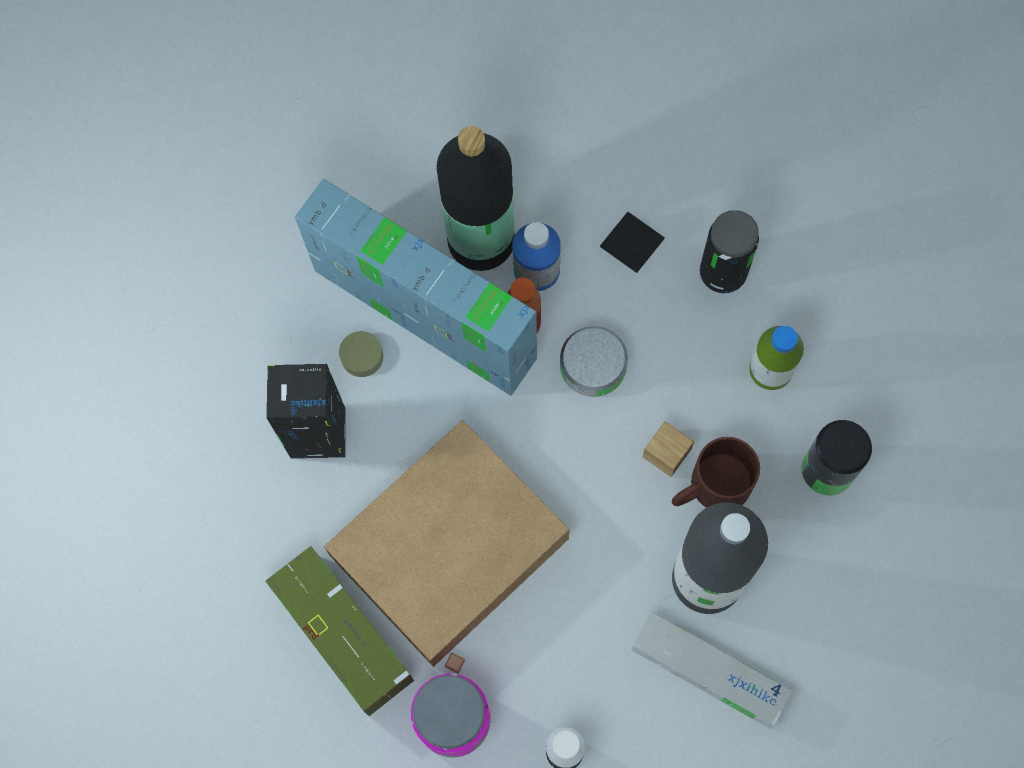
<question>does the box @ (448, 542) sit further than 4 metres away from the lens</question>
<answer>nope</answer>
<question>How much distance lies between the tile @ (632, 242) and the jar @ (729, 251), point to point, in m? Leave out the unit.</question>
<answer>0.19</answer>
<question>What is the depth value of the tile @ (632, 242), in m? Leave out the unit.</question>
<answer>2.18</answer>
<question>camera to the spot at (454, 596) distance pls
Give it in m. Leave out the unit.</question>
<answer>2.00</answer>
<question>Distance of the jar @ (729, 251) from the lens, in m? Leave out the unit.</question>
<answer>2.03</answer>
